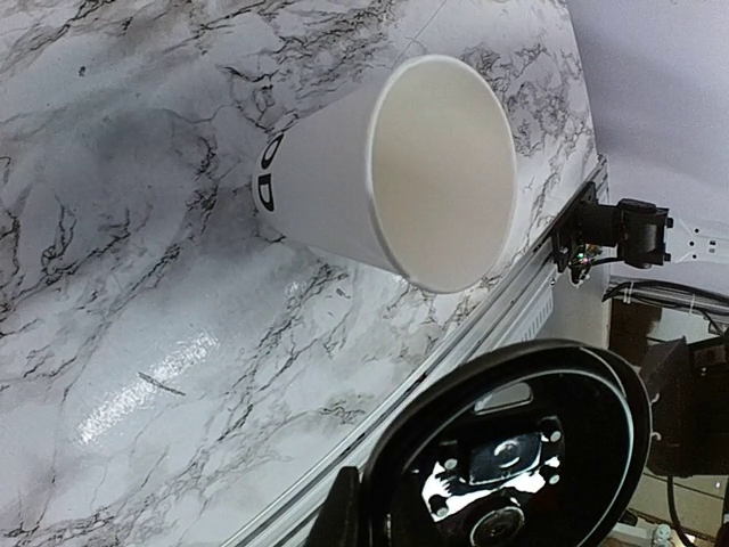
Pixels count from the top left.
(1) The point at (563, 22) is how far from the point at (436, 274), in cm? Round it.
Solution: 56 cm
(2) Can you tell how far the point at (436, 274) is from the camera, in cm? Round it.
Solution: 15 cm
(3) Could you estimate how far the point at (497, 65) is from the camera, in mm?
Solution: 330 mm
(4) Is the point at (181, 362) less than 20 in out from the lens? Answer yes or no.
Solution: yes
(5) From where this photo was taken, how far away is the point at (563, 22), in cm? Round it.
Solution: 44 cm
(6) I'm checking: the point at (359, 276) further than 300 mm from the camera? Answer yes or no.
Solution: no
